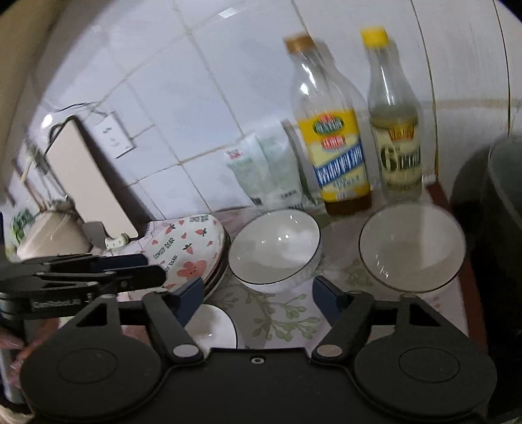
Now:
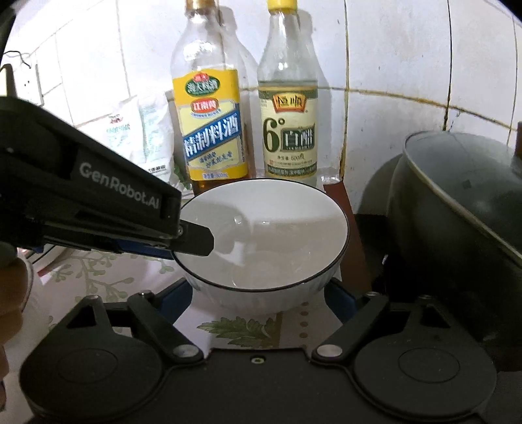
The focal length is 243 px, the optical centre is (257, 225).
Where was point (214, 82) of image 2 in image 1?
[338, 122]
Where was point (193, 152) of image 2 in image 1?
[326, 180]
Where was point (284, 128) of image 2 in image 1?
[399, 154]
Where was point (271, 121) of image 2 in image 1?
[388, 149]
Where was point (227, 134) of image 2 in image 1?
[354, 163]
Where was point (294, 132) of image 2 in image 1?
[407, 156]
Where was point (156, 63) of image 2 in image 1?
[262, 98]
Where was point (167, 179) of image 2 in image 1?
[299, 201]
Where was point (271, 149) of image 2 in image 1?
[390, 170]
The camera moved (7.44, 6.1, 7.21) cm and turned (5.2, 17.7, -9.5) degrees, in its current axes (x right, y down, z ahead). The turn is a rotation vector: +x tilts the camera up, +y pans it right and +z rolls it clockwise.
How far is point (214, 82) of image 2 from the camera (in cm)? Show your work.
Same point in image 1: (338, 122)
Lens distortion: too large to triangulate
Depth by eye: about 21.8 cm
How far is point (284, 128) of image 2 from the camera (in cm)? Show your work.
Same point in image 1: (399, 154)
Lens distortion: too large to triangulate
Depth by eye: about 23.8 cm
